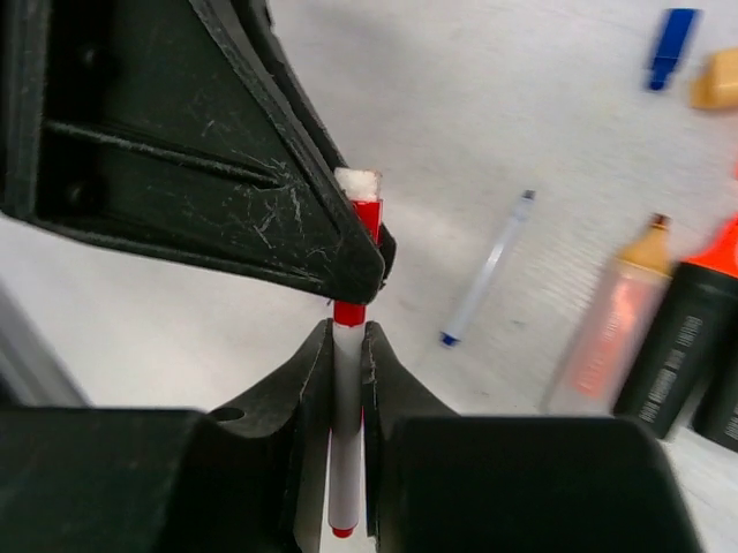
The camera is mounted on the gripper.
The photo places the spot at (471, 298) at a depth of 235 millimeters.
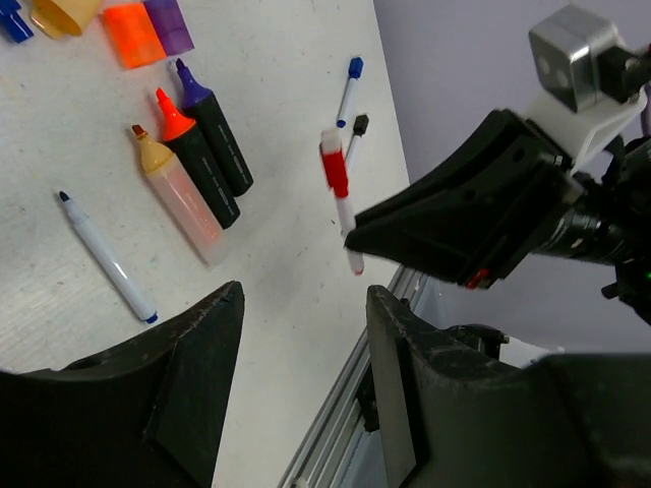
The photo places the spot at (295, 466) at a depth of 373 millimeters.
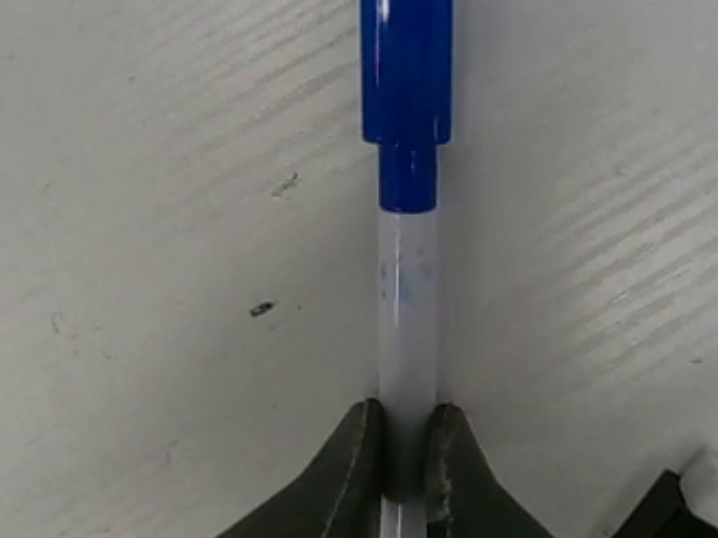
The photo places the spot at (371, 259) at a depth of 142 millimeters.
